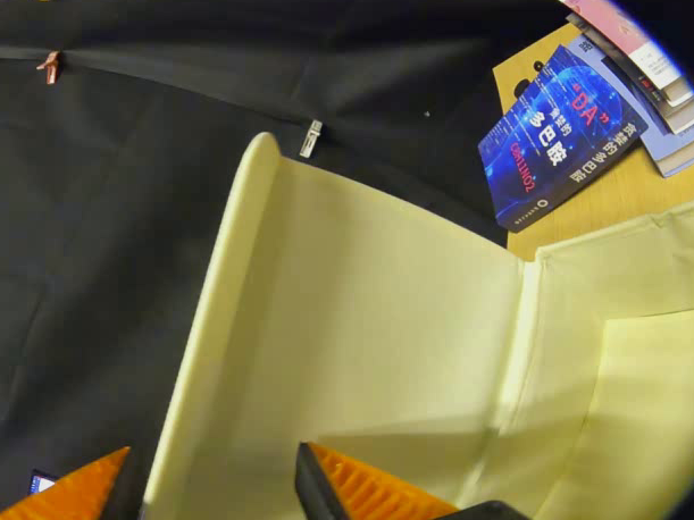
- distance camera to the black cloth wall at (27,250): 0.567 meters.
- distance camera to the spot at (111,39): 0.663 meters.
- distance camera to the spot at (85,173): 0.657 meters.
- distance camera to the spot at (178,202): 0.713 meters.
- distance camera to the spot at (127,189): 0.681 meters.
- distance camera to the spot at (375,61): 0.757 meters.
